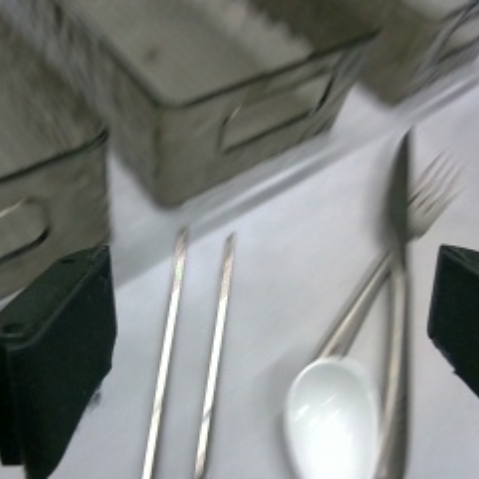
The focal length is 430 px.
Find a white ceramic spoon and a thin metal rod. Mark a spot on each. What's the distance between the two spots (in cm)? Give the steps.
White ceramic spoon: at (332, 426), depth ≈ 18.7 cm
Thin metal rod: at (178, 264), depth ≈ 23.3 cm
Offset in the image plane ≈ 9.9 cm
Depth offset = 23.3 - 18.7 = 4.6 cm
Distance = √(offset in the image plane² + depth offset²) = √(9.9² + 4.6²) = 10.9 cm
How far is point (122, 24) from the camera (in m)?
0.345
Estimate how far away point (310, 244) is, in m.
0.256
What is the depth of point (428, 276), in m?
0.256
